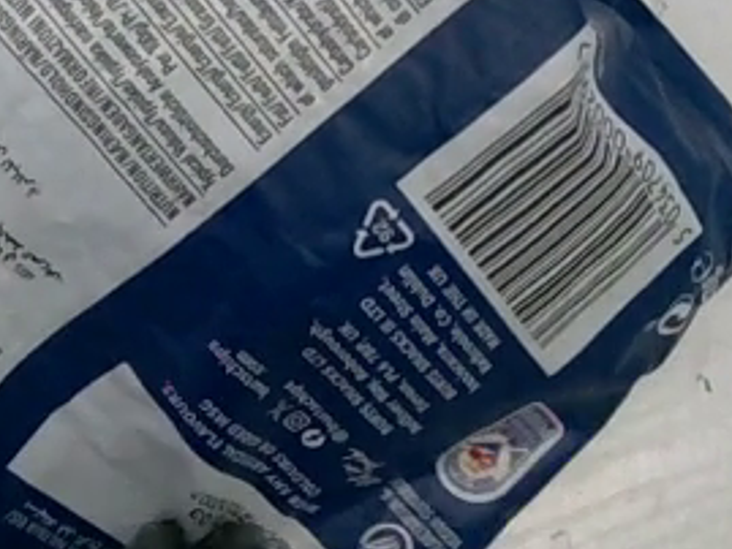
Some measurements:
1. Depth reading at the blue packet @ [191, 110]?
About 4.6 inches.
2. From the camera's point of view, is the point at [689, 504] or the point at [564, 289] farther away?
The point at [689, 504].
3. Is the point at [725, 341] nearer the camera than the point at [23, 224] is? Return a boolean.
False
